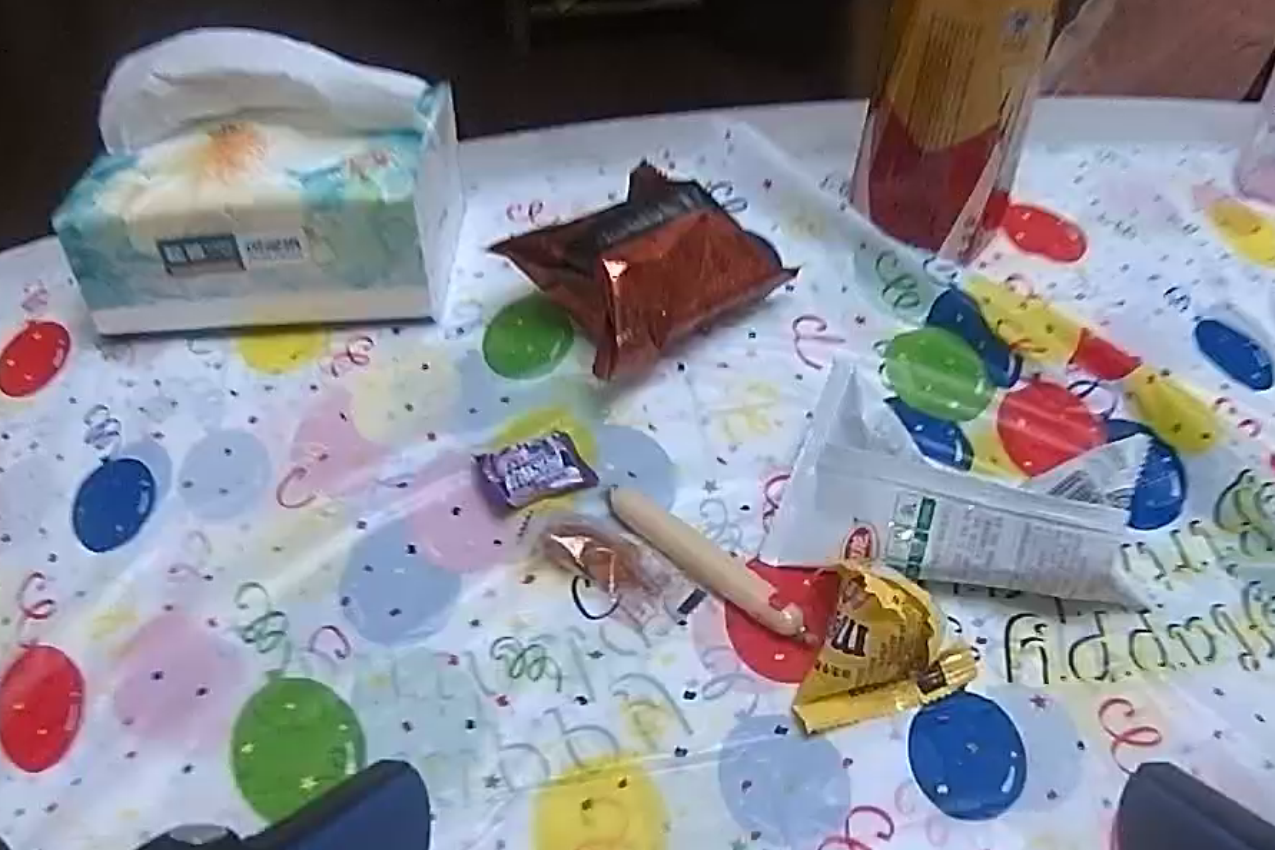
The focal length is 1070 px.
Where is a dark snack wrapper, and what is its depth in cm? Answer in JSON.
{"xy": [647, 269], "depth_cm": 38.4}
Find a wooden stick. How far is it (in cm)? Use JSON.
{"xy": [719, 573], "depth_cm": 34.9}
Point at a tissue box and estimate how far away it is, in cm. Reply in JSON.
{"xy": [258, 218], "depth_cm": 35.7}
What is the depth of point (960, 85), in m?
0.394
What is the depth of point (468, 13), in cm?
190.0
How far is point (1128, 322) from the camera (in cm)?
45.8
